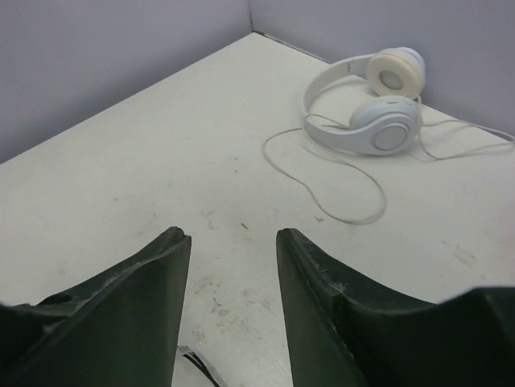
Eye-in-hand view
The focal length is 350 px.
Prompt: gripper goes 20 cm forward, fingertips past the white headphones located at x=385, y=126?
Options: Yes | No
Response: No

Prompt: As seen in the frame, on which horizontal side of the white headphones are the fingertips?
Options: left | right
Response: left

